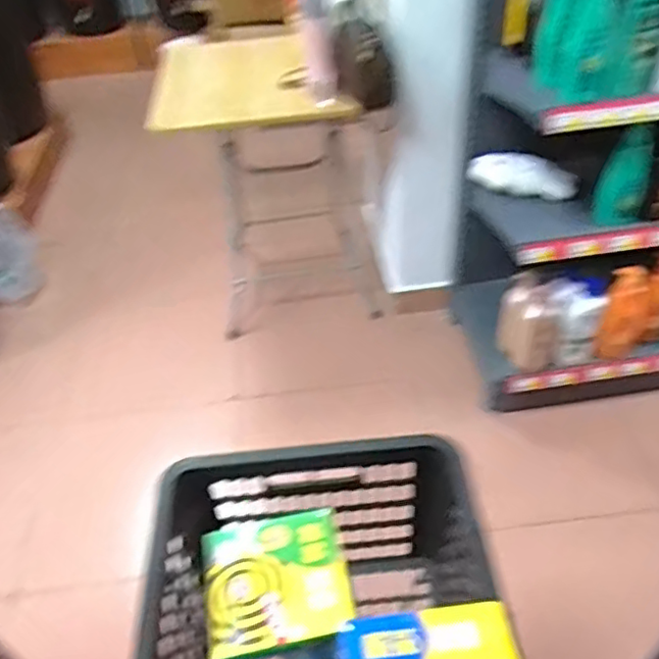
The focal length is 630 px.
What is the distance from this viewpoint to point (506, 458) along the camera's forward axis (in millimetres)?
1612

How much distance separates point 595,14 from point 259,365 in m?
1.17

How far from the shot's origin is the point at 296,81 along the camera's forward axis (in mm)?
1624

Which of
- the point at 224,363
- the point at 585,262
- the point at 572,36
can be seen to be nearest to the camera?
the point at 572,36

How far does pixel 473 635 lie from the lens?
1.639 feet

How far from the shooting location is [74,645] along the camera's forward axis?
1258mm

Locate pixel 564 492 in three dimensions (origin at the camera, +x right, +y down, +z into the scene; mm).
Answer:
(594, 411, 1588)

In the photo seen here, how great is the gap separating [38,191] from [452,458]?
8.214 feet

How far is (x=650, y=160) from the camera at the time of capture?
1.31 m

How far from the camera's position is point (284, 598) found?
61.5 centimetres

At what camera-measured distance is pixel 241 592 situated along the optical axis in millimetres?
616

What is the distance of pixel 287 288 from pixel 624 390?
1029 mm

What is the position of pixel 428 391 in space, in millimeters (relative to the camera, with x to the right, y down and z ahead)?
(271, 168, 1712)

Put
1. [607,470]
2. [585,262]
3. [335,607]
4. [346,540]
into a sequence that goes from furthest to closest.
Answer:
1. [607,470]
2. [585,262]
3. [346,540]
4. [335,607]

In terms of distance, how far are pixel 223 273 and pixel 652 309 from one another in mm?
1242

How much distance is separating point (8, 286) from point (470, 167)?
1629mm

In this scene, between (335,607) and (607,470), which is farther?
(607,470)

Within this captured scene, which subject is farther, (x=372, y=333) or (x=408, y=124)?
(x=372, y=333)

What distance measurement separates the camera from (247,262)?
205.7 centimetres

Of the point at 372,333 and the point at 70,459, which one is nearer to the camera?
the point at 70,459

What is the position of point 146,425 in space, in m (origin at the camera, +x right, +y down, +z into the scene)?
(-0.502, 0.264, 1.724)

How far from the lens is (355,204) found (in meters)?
2.19

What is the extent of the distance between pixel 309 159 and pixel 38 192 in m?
1.36
